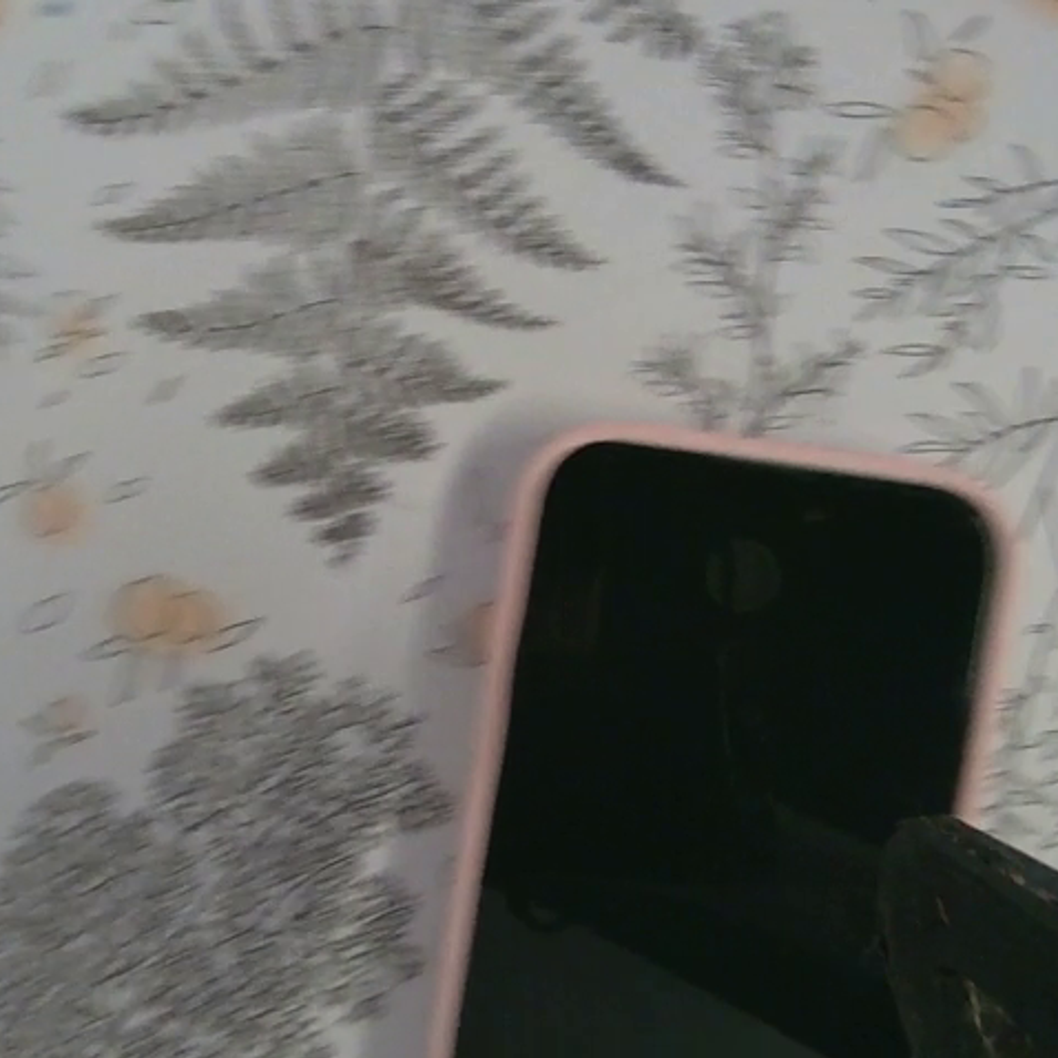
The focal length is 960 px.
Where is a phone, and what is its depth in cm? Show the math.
Position in the image: (740, 709)
Edge pixels: (694, 997), (777, 443)
Size in pixels = sqrt((777 - 694)^2 + (997 - 443)^2) = 560 px
Actual size: about 9.0 cm
Distance from the camera = focal length * actual size / size in pixels = 960 * 9.0 / 560 = 15.4 cm
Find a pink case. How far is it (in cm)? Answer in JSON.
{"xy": [800, 454], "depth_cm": 14.6}
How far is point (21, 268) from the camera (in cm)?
16.5
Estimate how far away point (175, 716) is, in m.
0.164
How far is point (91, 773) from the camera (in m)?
0.166
